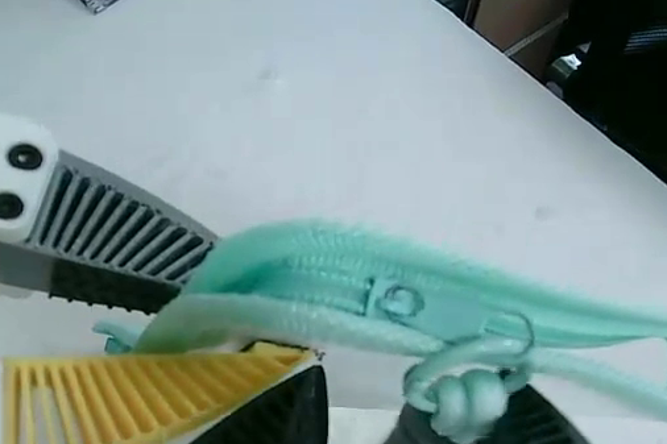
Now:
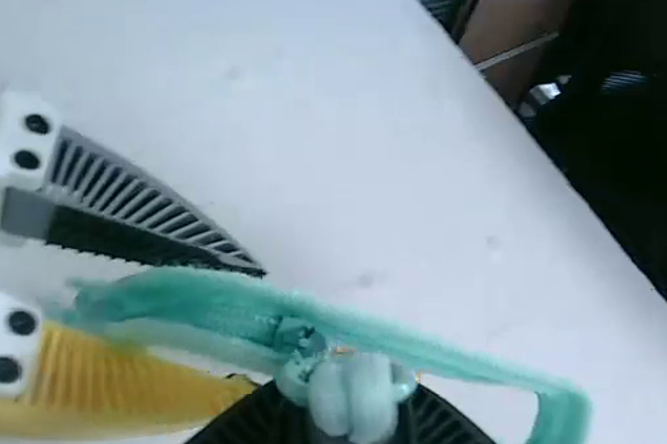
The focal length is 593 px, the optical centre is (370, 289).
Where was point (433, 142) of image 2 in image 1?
[457, 127]
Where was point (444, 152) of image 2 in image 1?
[470, 135]
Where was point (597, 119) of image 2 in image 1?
[628, 81]
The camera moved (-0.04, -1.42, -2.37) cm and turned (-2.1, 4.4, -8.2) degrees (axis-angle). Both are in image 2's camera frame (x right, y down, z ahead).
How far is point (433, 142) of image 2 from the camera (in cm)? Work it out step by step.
In image 1: (457, 127)
Lens distortion: small
Corrected for the turn = (457, 127) rotated by (2.1, -4.4, 8.2) degrees = (435, 116)
Disparity in y = 116 − 142 = -26 px
Pixels from centre = 116 − 289 = -173 px
Depth = (focal length × move down − pixels from centre × move ahead) / disparity = (593 × (-1.42) − (-173) × (-2.37)) / (-26) = (-842.06 − 410.01) / (-26) = -1252.07 / (-26) = 48.2 cm
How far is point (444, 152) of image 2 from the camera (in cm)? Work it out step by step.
In image 1: (470, 135)
Lens distortion: small
Corrected for the turn = (470, 135) rotated by (2.1, -4.4, 8.2) degrees = (447, 126)
Disparity in y = 126 − 152 = -26 px
Pixels from centre = 126 − 289 = -163 px
Depth = (focal length × move down − pixels from centre × move ahead) / disparity = (593 × (-1.42) − (-163) × (-2.37)) / (-26) = (-842.06 − 386.31) / (-26) = -1228.37 / (-26) = 47.2 cm
